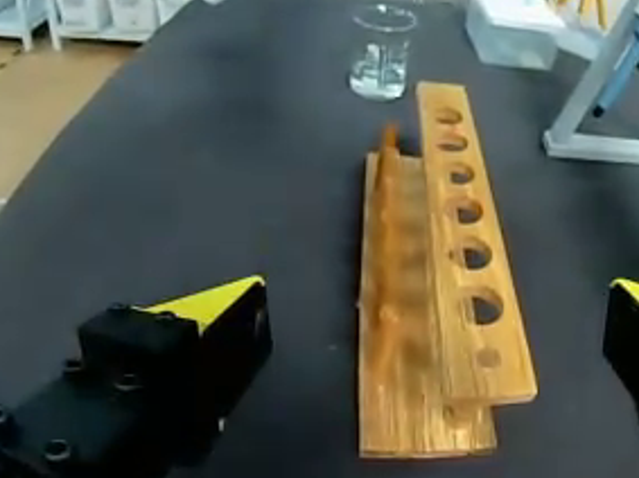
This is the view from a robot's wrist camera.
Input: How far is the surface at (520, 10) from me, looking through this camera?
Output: About 20.1 inches
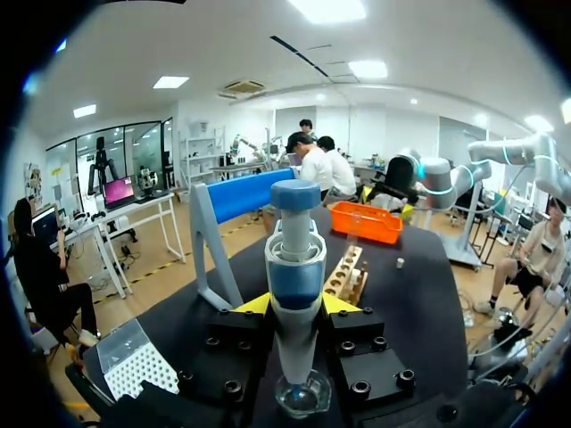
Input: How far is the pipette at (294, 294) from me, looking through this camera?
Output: About 3.0 inches
